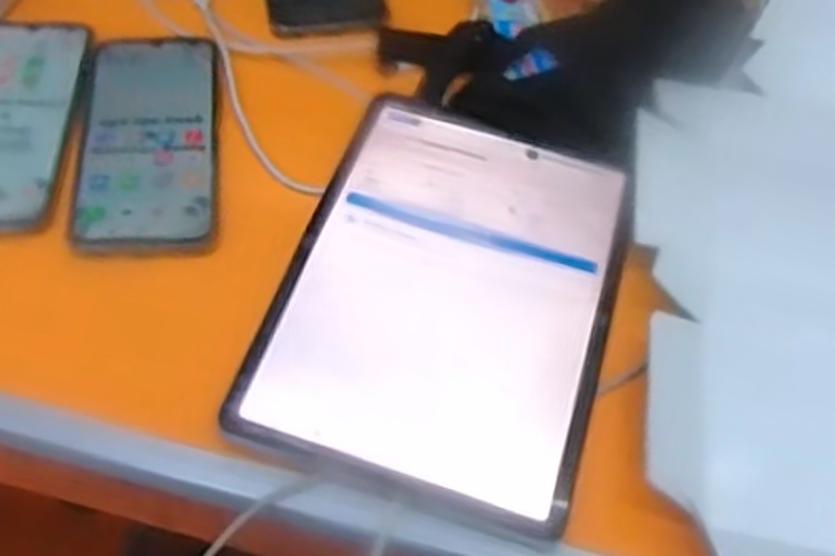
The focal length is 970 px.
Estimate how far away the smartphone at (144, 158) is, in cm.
58.2
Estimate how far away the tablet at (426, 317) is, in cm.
50.7
